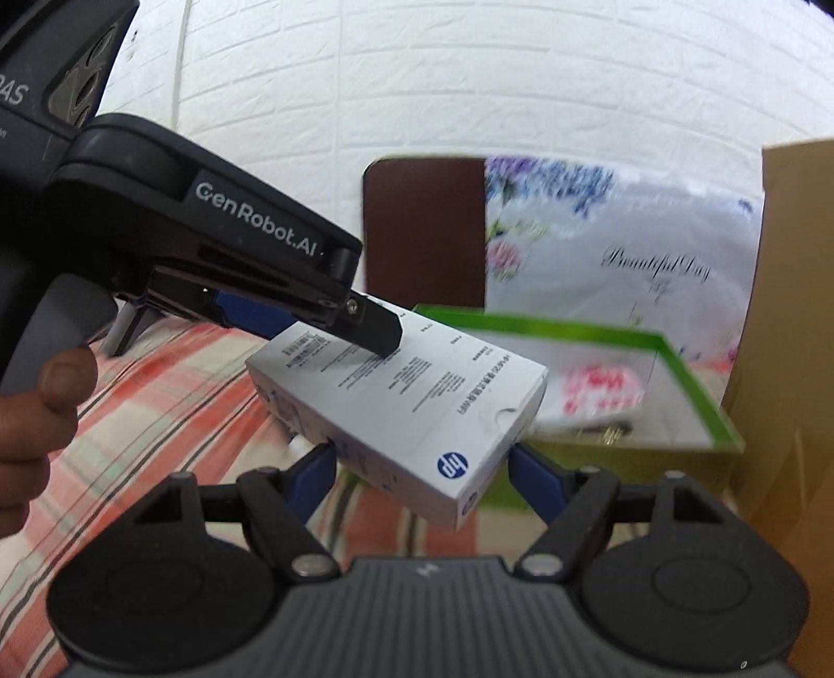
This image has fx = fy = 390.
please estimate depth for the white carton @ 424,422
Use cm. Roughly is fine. Estimated at 12cm.
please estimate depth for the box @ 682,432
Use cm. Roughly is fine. Estimated at 27cm.
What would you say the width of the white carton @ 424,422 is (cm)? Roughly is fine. I'd put it at 7cm.
